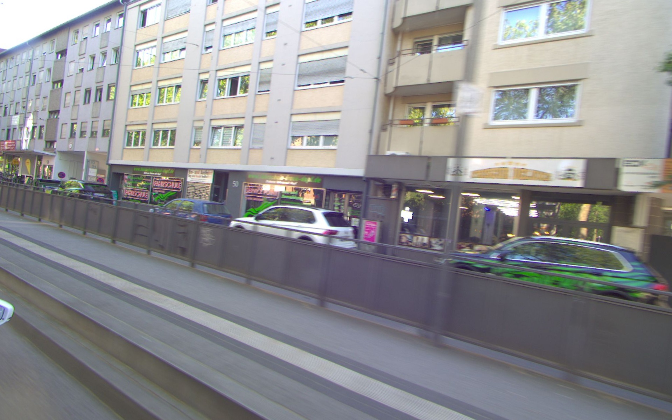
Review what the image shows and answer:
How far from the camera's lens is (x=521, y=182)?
9.76 meters

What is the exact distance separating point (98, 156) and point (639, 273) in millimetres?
35111

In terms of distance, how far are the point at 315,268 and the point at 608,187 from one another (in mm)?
8412

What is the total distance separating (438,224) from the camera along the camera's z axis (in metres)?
22.8

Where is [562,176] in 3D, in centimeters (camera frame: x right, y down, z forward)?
(603, -110, 926)

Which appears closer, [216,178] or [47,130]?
[216,178]

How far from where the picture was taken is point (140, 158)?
24.0 m

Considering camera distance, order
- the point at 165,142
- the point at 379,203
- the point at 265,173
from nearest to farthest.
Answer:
the point at 379,203, the point at 265,173, the point at 165,142

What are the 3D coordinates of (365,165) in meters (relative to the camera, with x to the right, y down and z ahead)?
(1.15, -2.17, 14.46)

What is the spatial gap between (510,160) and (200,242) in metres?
8.59

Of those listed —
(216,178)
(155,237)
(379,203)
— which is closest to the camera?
(155,237)

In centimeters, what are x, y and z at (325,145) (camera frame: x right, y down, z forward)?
(-57, -329, 1591)

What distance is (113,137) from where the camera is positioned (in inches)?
1022

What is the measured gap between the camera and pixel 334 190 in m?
16.1

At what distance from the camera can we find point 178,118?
21813 millimetres

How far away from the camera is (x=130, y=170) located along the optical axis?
2472cm

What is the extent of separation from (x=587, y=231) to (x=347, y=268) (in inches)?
460

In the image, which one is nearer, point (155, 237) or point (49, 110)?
point (155, 237)

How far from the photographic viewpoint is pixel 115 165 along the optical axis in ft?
84.9

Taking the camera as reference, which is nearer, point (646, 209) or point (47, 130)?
point (646, 209)

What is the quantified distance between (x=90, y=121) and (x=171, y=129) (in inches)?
465

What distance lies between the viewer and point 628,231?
9.89m

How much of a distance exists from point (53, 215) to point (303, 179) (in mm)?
9445
